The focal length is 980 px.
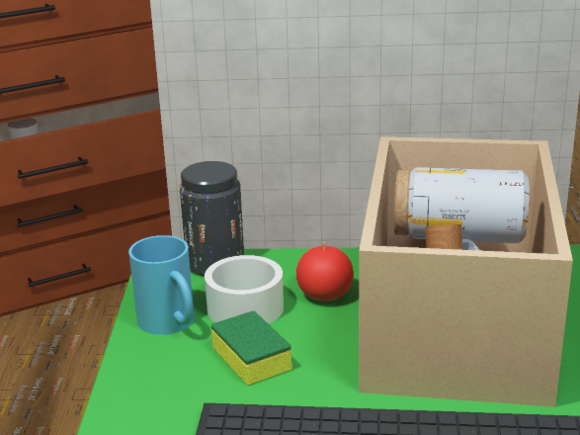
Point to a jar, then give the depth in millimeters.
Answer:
(210, 214), 1215 millimeters

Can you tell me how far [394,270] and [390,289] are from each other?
2.2cm

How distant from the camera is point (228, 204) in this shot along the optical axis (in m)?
1.219

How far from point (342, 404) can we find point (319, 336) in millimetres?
131

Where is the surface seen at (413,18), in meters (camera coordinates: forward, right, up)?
(1.522, 0.190, 0.307)

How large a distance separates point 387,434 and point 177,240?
35.8cm

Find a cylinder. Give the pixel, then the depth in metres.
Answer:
[444,236], 1.008 metres

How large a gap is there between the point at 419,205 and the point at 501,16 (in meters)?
0.579

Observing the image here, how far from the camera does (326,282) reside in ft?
3.816

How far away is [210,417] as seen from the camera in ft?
3.191

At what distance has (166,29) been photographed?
5.045ft

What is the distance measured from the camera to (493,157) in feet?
3.938

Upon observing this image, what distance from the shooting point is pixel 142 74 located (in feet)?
7.836

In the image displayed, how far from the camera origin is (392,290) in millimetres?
971

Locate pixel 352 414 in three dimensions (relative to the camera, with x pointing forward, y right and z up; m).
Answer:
(0.972, 0.062, -0.196)

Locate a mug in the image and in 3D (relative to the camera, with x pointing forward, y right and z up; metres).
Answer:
(162, 285), at (1.112, -0.146, -0.077)

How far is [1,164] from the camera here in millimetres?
2189
